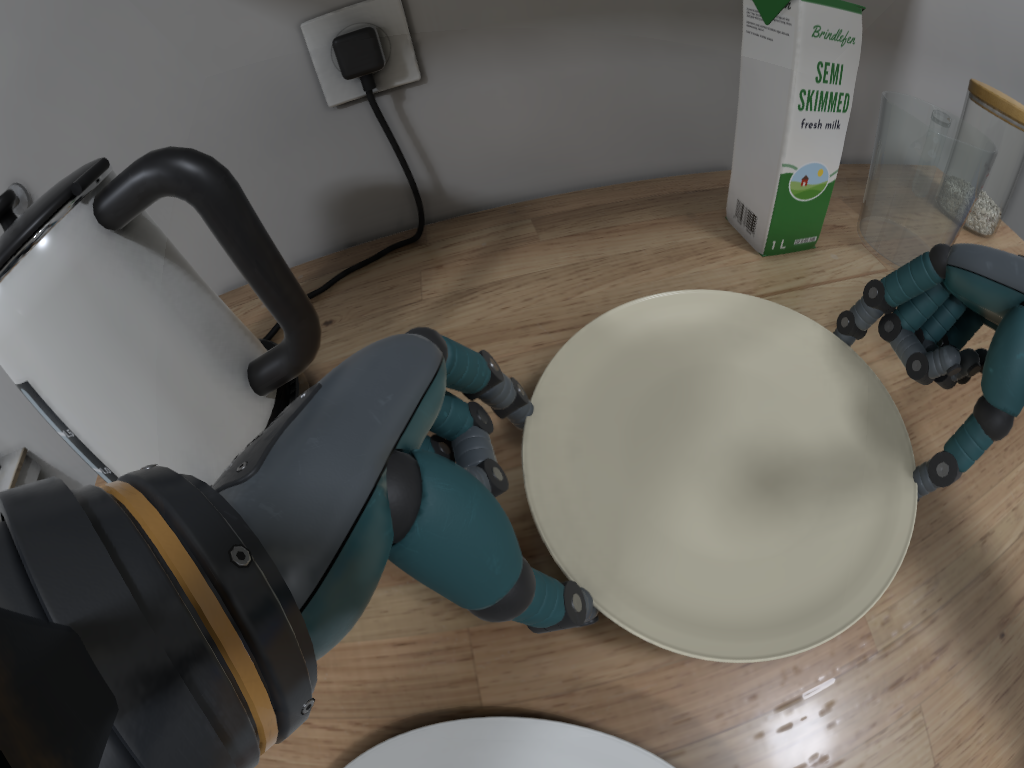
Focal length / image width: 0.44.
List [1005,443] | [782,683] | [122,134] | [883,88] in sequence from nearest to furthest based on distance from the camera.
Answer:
1. [782,683]
2. [1005,443]
3. [122,134]
4. [883,88]

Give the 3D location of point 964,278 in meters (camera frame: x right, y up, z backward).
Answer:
(0.203, 0.047, -0.126)

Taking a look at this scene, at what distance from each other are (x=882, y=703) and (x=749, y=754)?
77 mm

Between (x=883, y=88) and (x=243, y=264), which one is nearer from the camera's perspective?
(x=243, y=264)

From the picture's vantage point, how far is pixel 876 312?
185mm

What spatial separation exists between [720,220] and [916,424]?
25.1cm

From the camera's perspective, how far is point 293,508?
0.073 m

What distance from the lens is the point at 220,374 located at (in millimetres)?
224

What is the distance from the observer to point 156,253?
18.3 cm

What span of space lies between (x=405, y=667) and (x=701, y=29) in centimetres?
54.6

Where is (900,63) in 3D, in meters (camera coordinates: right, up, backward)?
(0.496, 0.409, -0.318)

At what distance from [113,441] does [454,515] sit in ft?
0.707

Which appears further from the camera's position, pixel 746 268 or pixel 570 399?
pixel 746 268

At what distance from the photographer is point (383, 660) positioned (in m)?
0.194

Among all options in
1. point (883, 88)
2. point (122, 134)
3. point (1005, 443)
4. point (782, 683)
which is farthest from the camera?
point (883, 88)

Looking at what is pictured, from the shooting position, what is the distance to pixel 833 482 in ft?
0.576

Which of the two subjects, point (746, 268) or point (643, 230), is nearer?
point (746, 268)

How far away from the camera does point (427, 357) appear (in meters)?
0.127

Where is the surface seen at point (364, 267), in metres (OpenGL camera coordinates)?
(-0.141, 0.111, -0.407)

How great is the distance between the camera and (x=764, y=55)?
0.227 m

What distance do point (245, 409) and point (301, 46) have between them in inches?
11.77

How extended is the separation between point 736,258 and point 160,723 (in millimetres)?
410

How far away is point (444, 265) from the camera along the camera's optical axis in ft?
1.264
